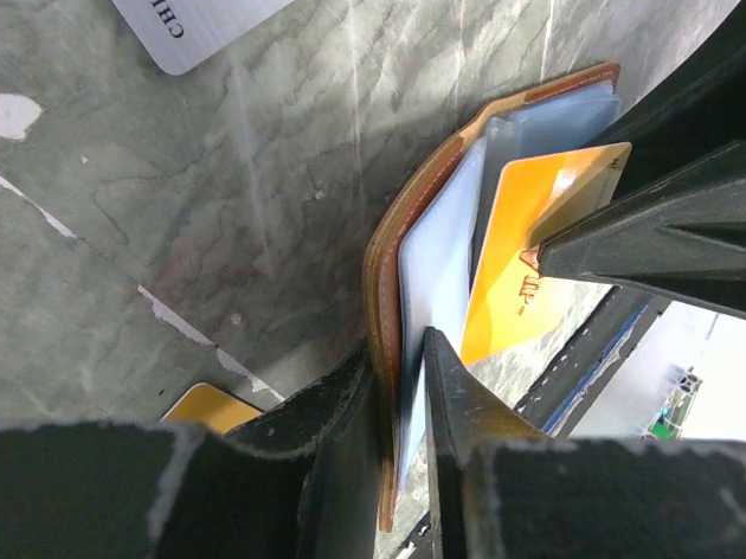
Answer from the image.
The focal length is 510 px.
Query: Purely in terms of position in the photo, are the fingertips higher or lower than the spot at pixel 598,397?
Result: higher
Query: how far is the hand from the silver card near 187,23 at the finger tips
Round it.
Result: 0.09 meters
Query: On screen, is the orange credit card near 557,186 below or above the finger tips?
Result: above
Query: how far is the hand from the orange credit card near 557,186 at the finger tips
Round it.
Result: 0.06 meters
